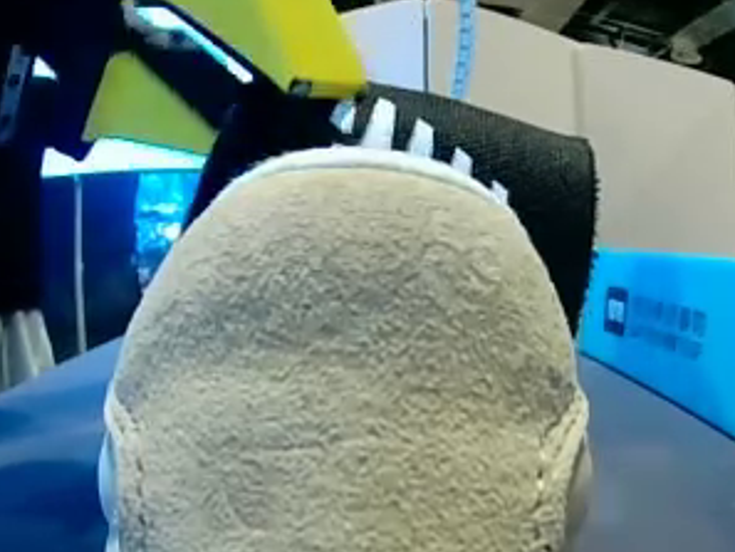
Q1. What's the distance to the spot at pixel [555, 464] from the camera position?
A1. Roughly 66mm.

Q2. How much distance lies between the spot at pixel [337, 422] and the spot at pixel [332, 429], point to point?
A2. Roughly 1mm.

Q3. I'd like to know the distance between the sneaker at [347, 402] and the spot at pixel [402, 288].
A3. Roughly 17mm.

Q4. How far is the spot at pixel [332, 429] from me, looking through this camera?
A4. Roughly 63mm.

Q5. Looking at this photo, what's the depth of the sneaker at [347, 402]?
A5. Roughly 64mm.

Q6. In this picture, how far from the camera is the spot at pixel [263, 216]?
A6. Roughly 72mm.

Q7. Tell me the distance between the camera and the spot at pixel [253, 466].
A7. Roughly 61mm.

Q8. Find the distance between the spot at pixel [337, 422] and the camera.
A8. Roughly 63mm.

